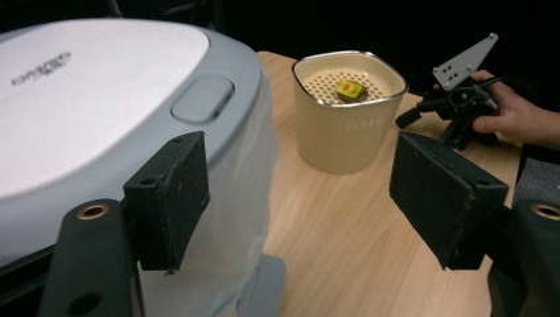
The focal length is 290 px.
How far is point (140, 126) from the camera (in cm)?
12.8
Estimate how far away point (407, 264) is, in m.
0.334
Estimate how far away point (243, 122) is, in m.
0.139
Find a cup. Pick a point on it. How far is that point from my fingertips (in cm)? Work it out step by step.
Where the fingertips would meet: pixel (305, 163), depth ≈ 11.2 cm
Cup: pixel (342, 122), depth ≈ 36.3 cm
Ahead = object depth - fingertip depth = 36.3 - 11.2 = 25.1 cm
Right of the fingertips ≈ 6.9 cm
Down from the fingertips ≈ -4.8 cm
Straight-line distance = √(ahead² + right² + down²) = √(25.1² + 6.9² + (-4.8)²) = 26.5 cm
